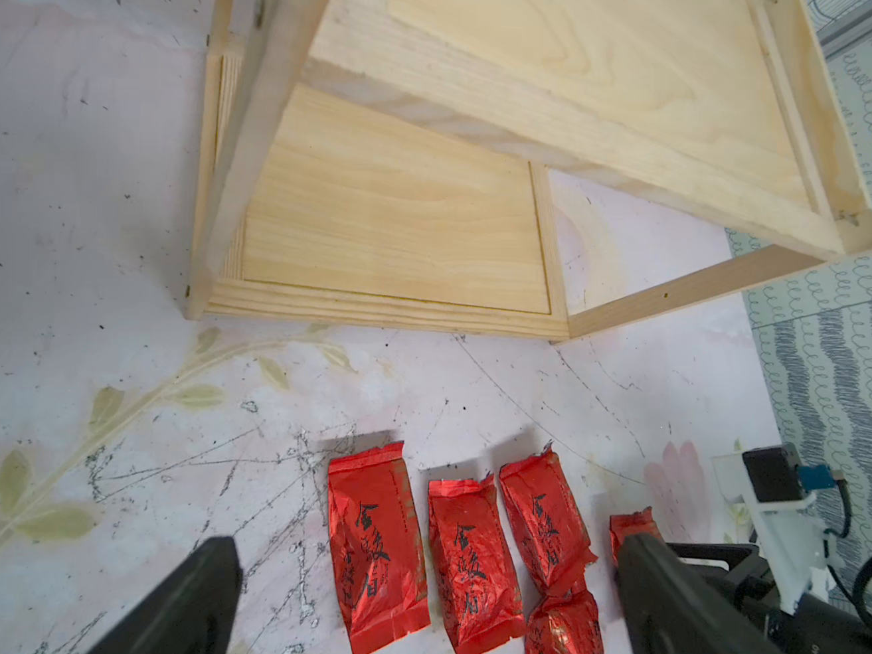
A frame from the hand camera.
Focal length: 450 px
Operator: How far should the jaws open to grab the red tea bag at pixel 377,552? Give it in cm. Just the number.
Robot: 5.4
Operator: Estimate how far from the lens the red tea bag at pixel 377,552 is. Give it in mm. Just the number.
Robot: 261
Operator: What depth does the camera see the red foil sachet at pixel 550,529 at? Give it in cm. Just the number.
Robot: 33.1
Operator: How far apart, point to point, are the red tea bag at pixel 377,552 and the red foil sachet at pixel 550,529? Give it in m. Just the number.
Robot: 0.140
